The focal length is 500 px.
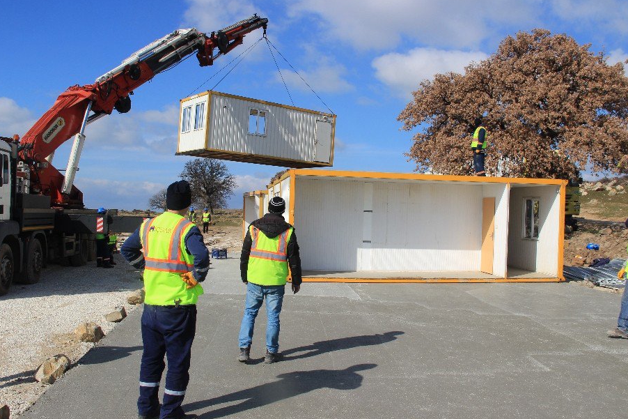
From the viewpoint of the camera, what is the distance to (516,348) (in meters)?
6.57

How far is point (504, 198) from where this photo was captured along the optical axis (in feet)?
41.8

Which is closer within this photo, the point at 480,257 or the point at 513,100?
the point at 480,257

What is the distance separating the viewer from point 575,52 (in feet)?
76.1

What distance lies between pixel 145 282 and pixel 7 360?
303cm

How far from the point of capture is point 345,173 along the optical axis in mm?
12112

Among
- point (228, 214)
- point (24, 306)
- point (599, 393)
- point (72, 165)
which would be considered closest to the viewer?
point (599, 393)

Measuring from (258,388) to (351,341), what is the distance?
6.97 ft

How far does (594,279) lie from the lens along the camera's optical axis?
13063 mm

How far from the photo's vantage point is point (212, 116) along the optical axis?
1517cm

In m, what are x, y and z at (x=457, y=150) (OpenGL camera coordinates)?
(6.99, 2.85, -24.58)

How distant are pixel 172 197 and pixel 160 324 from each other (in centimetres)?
101

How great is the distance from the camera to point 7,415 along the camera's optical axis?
3.97 meters

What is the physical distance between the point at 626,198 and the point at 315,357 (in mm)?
40180

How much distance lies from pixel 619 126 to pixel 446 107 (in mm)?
7773

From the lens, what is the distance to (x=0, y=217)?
999 centimetres

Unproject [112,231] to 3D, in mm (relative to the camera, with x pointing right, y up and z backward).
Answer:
(-5443, -584, -13624)

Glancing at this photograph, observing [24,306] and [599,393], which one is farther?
[24,306]

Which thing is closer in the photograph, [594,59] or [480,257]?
[480,257]

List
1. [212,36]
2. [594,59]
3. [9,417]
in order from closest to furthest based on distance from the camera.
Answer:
[9,417] < [212,36] < [594,59]

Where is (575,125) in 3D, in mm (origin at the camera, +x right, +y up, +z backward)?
(11734, 3748, -22576)

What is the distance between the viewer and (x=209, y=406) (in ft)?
14.5

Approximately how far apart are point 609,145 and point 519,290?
13657 millimetres
